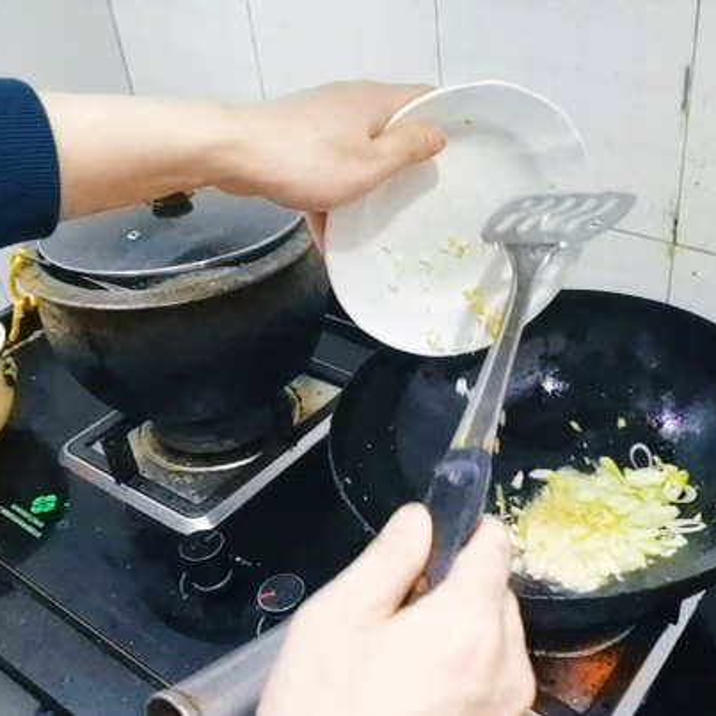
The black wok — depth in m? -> Roughly 0.862 metres from the viewpoint.
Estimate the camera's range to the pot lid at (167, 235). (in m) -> Maybe 0.795 metres.
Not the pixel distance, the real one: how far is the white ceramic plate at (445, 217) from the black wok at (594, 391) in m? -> I'd say 0.202 metres.
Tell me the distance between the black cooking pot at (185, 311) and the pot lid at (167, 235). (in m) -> Best guess: 0.080 metres.
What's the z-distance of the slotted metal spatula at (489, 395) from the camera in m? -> 0.623 metres.
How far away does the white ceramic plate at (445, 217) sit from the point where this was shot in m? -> About 0.762 metres from the camera.
